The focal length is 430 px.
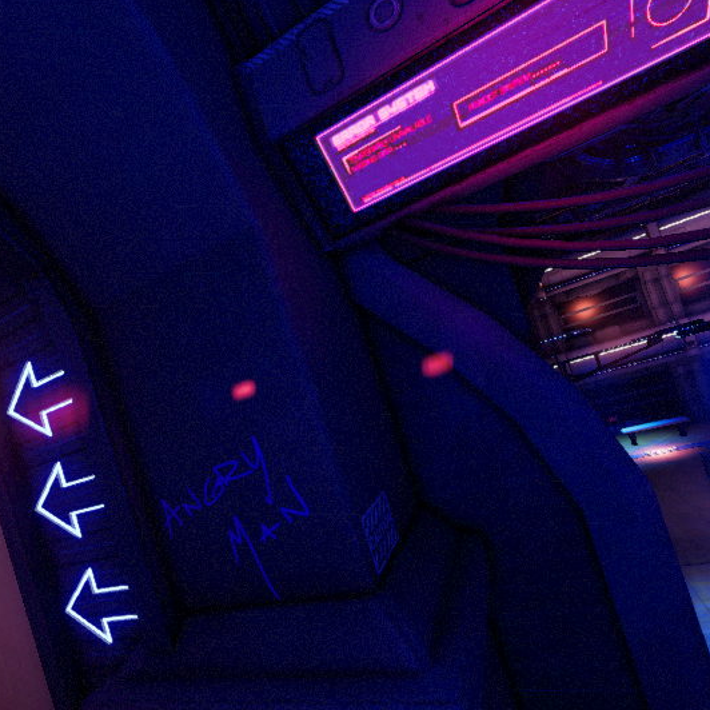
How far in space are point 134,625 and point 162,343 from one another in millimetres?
3619

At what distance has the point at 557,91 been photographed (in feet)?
15.4

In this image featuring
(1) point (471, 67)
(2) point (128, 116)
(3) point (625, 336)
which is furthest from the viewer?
(3) point (625, 336)

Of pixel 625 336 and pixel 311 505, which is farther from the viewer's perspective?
pixel 625 336

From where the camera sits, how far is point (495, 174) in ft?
17.3

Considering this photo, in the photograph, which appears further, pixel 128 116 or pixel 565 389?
pixel 565 389

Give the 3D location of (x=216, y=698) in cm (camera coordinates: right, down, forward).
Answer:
(-137, 341, 395)

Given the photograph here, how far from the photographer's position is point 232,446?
14.9 feet

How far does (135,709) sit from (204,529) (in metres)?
1.97

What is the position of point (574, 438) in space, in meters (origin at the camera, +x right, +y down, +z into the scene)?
(2.70, 1.05, 5.44)

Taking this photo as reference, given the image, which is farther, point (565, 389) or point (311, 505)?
point (565, 389)

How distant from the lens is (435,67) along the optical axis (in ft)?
14.8

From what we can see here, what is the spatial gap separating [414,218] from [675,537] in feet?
38.7

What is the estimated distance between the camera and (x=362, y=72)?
178 inches

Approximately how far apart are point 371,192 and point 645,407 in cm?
2237

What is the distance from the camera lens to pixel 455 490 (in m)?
6.24

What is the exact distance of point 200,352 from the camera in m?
4.61

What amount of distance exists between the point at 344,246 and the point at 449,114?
1959mm

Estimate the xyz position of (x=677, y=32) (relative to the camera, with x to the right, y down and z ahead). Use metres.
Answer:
(2.98, -2.98, 4.38)

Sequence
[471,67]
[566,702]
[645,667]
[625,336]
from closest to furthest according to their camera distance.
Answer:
[471,67] < [645,667] < [566,702] < [625,336]

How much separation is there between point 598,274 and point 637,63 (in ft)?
63.6

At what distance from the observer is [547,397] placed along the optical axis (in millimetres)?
5515

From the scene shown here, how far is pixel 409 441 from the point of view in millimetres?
6430
